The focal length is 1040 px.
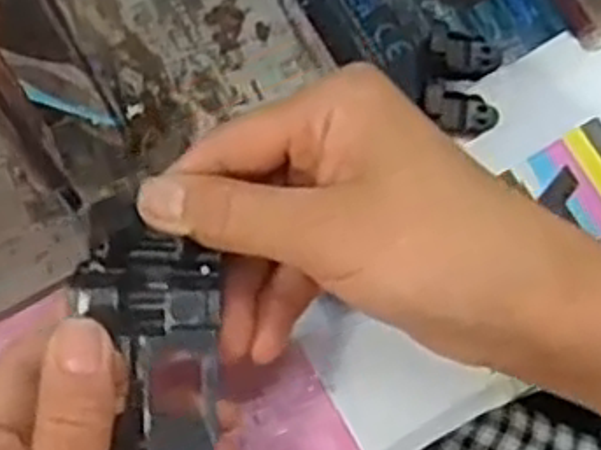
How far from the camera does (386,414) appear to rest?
362mm

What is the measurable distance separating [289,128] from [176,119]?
2.99 inches

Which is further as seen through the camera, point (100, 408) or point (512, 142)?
point (512, 142)

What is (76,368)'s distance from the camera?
286 millimetres

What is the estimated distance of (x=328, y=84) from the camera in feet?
0.997

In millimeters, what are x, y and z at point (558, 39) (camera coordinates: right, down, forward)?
(93, -67, 385)

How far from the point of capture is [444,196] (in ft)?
0.934

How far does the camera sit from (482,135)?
1.236 feet

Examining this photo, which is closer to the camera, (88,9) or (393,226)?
(393,226)

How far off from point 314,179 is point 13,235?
119 mm

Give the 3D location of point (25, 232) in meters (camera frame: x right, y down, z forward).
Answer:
(-0.094, 0.002, 0.354)

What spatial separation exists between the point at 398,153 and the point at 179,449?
4.09 inches

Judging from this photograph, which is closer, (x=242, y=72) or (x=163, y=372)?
(x=163, y=372)

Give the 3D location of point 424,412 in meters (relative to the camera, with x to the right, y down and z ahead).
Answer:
(0.043, 0.065, 0.363)

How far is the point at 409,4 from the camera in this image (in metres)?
0.383

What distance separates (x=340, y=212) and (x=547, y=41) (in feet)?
0.460

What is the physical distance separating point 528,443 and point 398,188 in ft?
0.735

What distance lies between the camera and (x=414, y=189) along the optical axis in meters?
0.285

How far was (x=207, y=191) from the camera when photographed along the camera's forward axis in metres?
0.303

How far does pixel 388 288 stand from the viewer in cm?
28.5

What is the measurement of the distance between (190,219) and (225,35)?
0.310 feet
